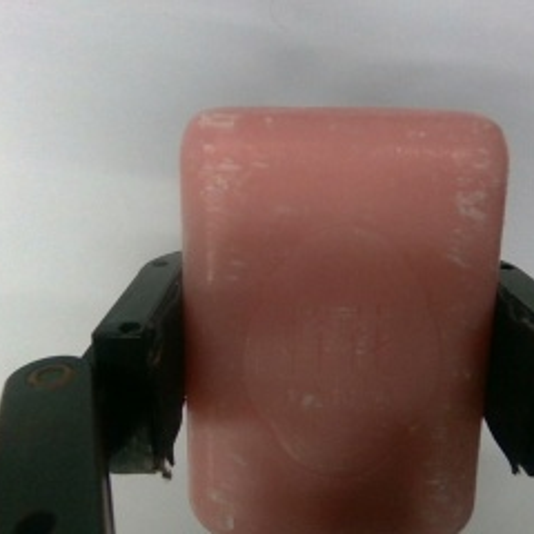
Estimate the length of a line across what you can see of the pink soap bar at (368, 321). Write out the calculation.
Physical size ≈ 4.7 cm
Endpoints: (185, 321), (490, 321)
Size in the image = 490 - 185 = 305 px
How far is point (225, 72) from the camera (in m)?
0.169
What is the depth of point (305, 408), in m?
0.072
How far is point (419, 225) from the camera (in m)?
0.067
